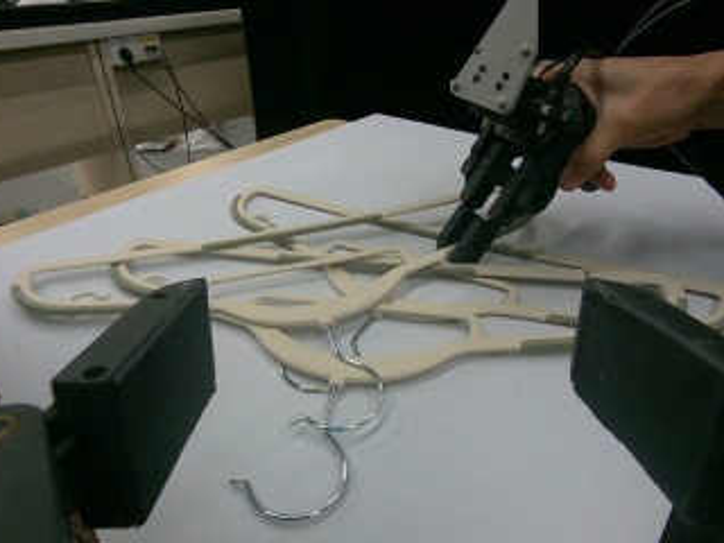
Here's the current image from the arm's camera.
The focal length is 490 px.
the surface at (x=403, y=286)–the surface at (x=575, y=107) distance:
16.5 centimetres
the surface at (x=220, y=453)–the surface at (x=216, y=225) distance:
25.3 centimetres
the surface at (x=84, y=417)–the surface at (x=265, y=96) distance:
153.2 centimetres
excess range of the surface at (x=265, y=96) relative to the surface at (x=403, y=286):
111.4 centimetres
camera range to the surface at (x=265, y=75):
143.8 centimetres
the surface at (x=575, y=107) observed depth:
32.0 centimetres
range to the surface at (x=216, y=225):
44.6 centimetres
